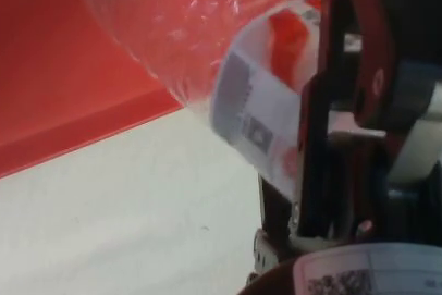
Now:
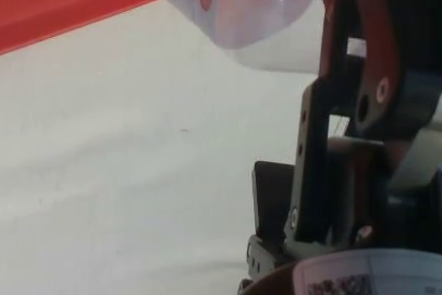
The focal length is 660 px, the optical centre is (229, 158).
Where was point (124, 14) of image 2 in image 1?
[146, 123]
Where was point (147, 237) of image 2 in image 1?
out of view
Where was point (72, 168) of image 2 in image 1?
[79, 276]
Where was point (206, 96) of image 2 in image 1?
[225, 195]
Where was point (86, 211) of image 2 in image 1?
out of view
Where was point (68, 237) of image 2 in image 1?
out of view
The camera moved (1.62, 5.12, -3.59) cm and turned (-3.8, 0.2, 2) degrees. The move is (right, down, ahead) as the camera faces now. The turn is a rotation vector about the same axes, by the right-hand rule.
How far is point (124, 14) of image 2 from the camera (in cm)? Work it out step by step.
In image 1: (146, 123)
Lens distortion: small
With the camera's turn undone = (146, 123) rotated by (3.8, -0.2, -2) degrees = (141, 82)
Shift in y = 82 - 14 = 68 px
Pixels from centre = 82 - 158 = -76 px
Depth = (focal length * move down - pixels from centre * move ahead) / shift = (660 * 5.12 - (-76) * (-3.59)) / 68 = (3379.2 - 272.84) / 68 = 3106.36 / 68 = 45.7 cm
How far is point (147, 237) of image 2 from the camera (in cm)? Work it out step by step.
In image 1: out of view, so can't triangulate
Estimated depth ≈ 70.1 cm
